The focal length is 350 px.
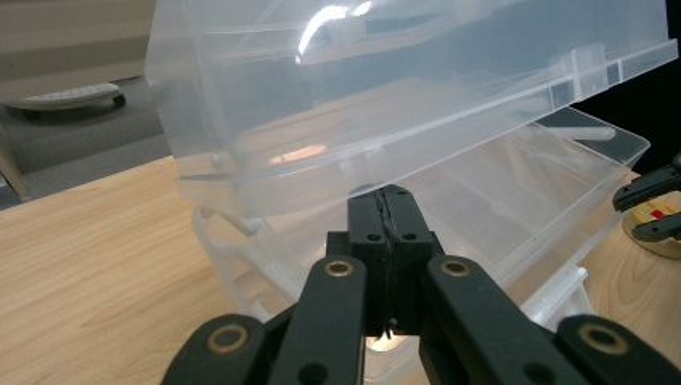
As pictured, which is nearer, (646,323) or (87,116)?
(646,323)

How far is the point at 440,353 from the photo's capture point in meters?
0.07

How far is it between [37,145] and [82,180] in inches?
13.06

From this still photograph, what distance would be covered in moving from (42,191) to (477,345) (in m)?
1.51

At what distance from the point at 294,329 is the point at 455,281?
33 mm

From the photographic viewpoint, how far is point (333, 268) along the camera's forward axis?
0.07 m

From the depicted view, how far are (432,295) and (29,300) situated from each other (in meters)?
0.34

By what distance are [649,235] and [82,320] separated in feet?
1.37

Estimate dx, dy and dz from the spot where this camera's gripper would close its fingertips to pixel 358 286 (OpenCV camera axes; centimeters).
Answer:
(-0.6, 1.1, -4.6)

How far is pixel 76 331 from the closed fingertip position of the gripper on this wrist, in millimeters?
276

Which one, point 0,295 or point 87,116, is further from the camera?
point 87,116

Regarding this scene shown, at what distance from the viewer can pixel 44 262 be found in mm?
305

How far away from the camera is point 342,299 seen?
6.4 cm

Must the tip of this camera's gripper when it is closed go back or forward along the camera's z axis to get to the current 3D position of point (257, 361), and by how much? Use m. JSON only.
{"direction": "back", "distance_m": 0.059}

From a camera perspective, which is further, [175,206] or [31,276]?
[175,206]

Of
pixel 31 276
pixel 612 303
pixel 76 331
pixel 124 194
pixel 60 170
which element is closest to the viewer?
pixel 76 331

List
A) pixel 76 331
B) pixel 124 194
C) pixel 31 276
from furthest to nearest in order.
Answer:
pixel 124 194
pixel 31 276
pixel 76 331

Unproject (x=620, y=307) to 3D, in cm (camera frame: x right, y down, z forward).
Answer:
(26.0, 10.7, 32.1)

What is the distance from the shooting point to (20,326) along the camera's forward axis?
0.857ft

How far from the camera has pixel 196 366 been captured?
5.1cm

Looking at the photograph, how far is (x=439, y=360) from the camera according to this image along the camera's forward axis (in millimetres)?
69

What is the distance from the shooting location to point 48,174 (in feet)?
4.05

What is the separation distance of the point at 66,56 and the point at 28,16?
12.3 cm

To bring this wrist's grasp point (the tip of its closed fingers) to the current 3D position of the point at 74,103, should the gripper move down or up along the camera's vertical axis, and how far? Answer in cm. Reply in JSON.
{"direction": "up", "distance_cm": 38.8}

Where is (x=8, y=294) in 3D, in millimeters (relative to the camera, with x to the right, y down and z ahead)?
(-268, 82, 280)

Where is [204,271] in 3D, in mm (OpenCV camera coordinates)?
(-122, 71, 312)

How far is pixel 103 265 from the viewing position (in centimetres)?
30.7
